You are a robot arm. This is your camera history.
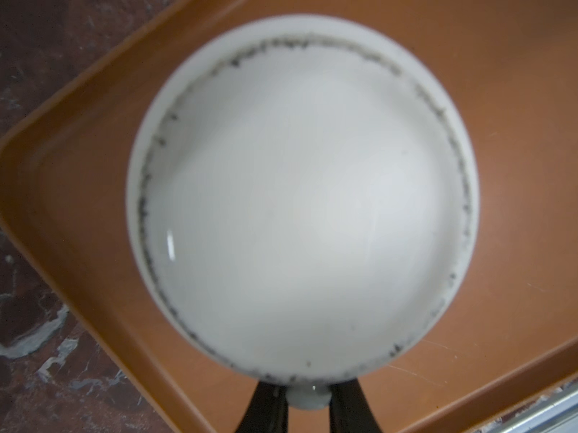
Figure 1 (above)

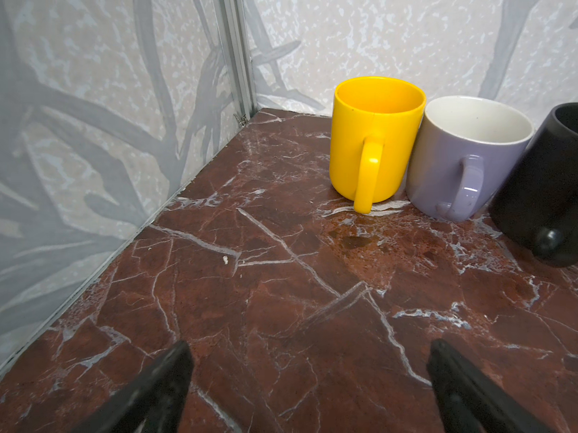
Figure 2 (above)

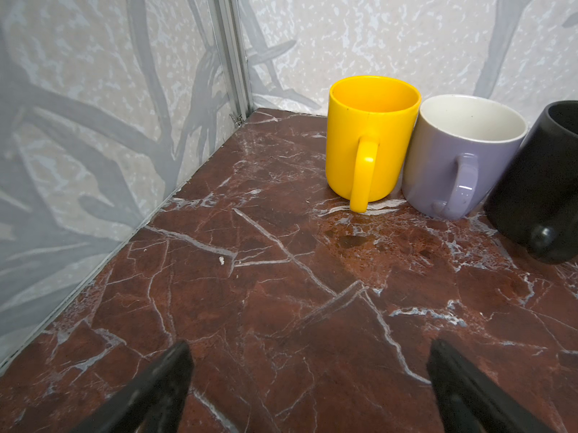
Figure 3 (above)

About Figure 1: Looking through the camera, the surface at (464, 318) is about 5.6 inches away.
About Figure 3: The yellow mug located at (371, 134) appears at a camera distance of 7.7 inches.
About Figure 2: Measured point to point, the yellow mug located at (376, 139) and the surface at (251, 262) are 5.7 inches apart.
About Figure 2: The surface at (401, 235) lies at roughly 9.0 inches from the camera.
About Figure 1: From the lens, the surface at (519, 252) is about 5.2 inches away.
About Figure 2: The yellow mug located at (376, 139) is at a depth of 7.5 inches.
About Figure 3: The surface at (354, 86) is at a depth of 9.4 inches.
